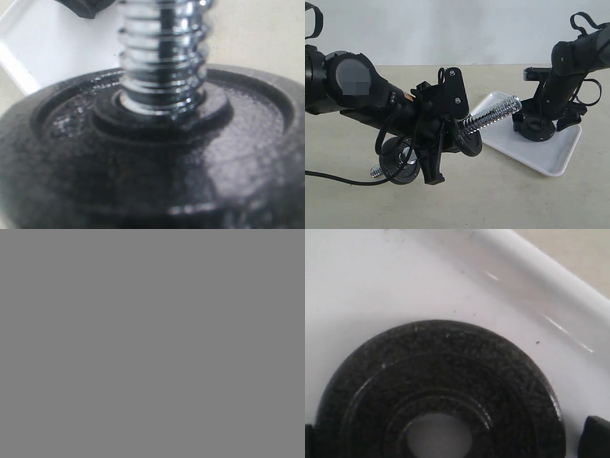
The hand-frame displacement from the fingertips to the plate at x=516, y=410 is 0.9 inches to the right, 0.6 inches up and 0.1 inches forward.
